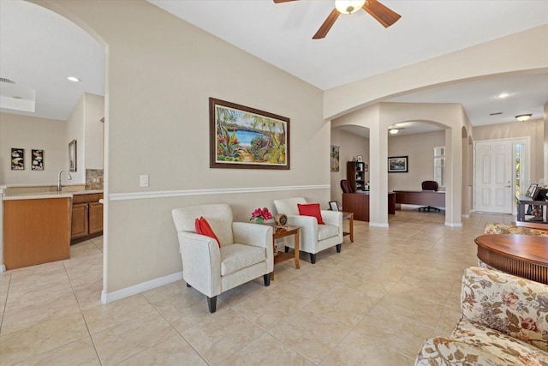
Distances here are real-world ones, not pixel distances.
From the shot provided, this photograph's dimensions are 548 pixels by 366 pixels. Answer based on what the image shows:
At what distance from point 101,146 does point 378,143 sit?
610 centimetres

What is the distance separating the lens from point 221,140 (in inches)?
121

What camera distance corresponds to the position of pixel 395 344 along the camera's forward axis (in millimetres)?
1643

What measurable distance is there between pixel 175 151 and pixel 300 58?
233 cm

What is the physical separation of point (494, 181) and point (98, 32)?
9.72 meters

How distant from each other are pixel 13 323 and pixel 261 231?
2.14 meters

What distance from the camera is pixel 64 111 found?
598 centimetres

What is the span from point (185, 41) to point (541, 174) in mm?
9124

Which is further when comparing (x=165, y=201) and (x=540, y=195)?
(x=540, y=195)

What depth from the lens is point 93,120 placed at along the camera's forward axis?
194 inches

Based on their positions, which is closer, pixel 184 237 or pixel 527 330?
pixel 527 330

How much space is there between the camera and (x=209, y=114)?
2.96 metres

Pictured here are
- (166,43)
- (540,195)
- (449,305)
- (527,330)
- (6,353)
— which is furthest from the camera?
(540,195)

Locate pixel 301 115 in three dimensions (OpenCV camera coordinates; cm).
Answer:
(51, -124, 433)

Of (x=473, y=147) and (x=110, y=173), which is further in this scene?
(x=473, y=147)

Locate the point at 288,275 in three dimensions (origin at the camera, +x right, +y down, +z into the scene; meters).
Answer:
(0.18, 1.10, 2.82)

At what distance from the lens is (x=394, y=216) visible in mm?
7016

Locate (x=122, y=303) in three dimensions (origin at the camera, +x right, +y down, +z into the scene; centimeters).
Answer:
(-141, 112, 220)

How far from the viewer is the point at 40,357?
5.00 ft

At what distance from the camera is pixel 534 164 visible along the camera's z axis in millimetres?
6527

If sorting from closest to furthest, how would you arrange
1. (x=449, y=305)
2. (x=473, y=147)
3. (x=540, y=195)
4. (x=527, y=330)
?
1. (x=527, y=330)
2. (x=449, y=305)
3. (x=540, y=195)
4. (x=473, y=147)

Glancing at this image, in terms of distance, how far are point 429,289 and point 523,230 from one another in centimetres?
104

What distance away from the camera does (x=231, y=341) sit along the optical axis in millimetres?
1677
